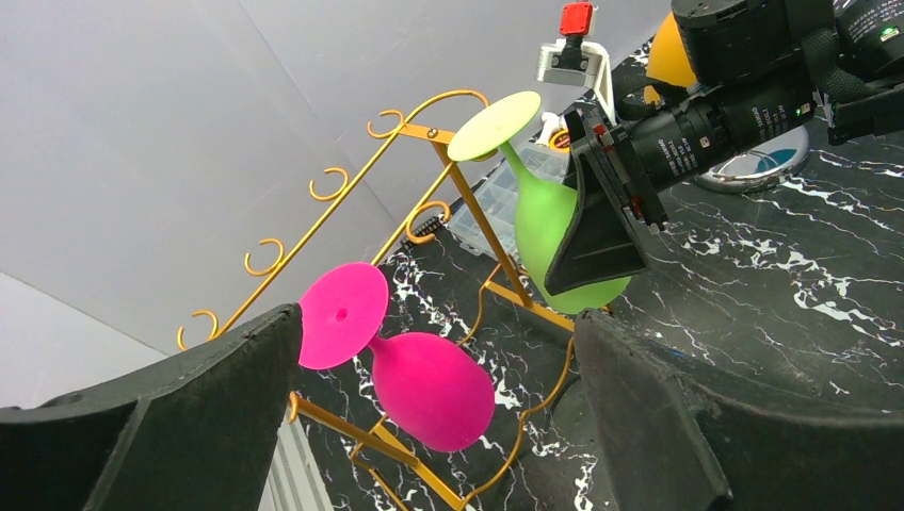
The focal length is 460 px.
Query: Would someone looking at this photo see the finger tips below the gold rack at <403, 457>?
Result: No
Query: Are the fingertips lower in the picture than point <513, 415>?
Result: No
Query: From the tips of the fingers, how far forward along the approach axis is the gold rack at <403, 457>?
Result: 7.1cm
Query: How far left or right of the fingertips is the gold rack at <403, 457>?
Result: Left 4.1cm
